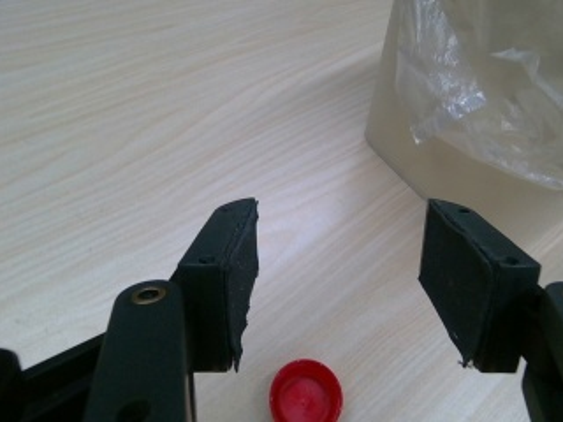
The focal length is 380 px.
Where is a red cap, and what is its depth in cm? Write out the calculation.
Position in the image: (305, 387)
Edge pixels: (271, 390), (340, 390)
Size in pixels = 340 - 271 = 69 px
Physical size ≈ 3.1 cm
Depth = focal length · physical size / size in pixels = 380 · 3.1 / 69 = 17.1 cm
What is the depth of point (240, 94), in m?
0.30
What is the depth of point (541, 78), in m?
0.15
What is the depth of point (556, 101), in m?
0.15
